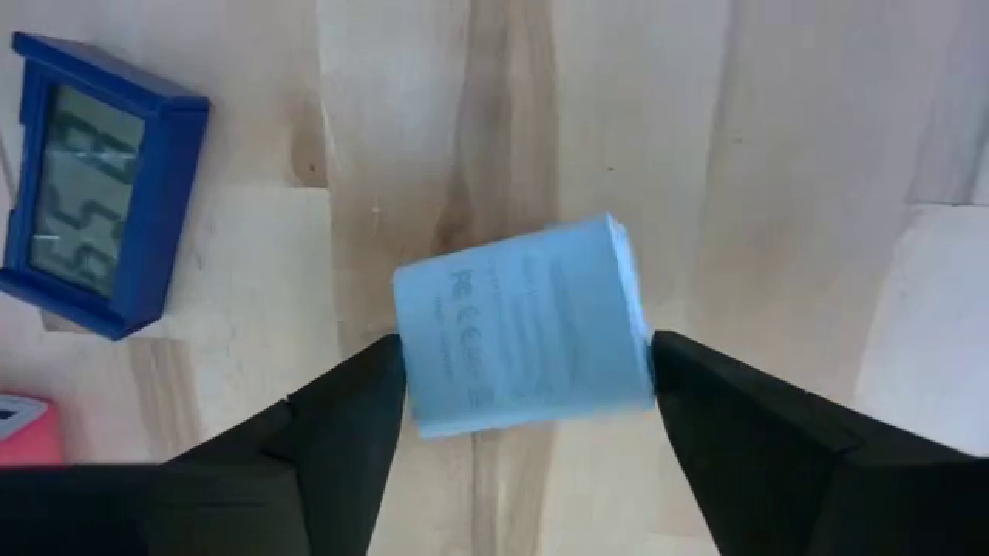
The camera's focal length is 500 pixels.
In this image, the depth of the light blue block at pixel <521, 346> is roughly 9.7 cm.
The estimated width of the light blue block at pixel <521, 346> is 4.8 cm.
